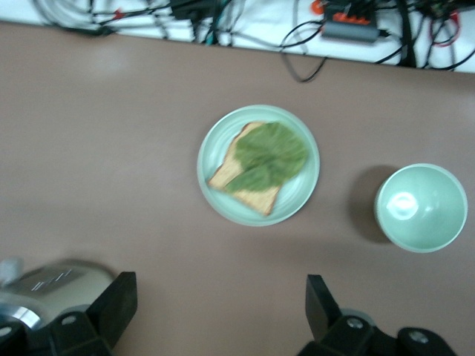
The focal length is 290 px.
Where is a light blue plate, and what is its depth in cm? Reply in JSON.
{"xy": [295, 192], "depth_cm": 49.0}
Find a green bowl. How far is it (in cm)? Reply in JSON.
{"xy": [421, 205], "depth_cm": 47.7}
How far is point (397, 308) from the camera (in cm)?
48.9
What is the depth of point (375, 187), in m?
0.49
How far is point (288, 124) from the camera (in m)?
0.49
